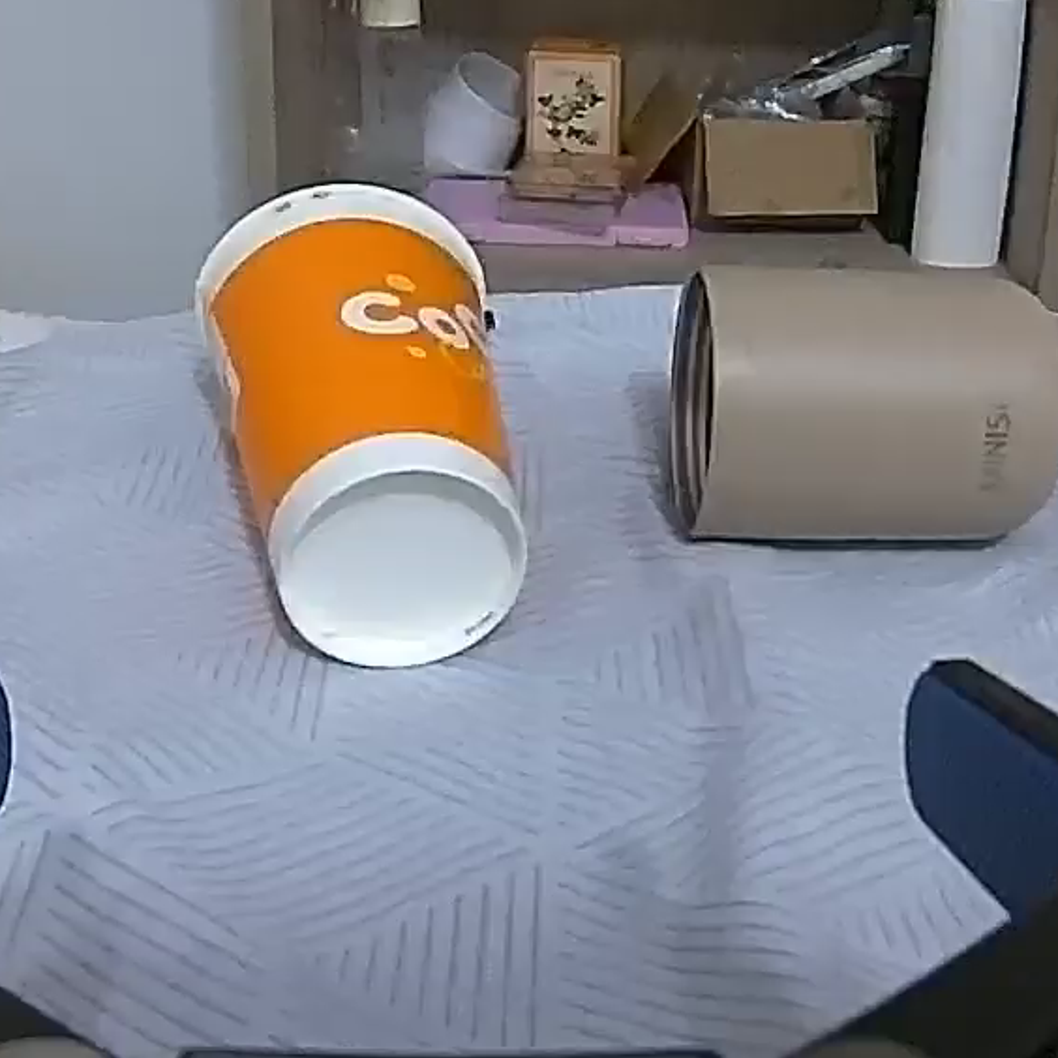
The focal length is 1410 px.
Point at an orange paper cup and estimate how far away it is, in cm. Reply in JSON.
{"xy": [362, 424], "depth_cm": 32.1}
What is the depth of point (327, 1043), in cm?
22.1
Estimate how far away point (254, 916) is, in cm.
25.1
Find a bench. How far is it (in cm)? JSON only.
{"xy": [426, 839], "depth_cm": 27.2}
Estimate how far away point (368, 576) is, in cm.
32.1
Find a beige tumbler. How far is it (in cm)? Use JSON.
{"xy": [865, 406], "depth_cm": 34.5}
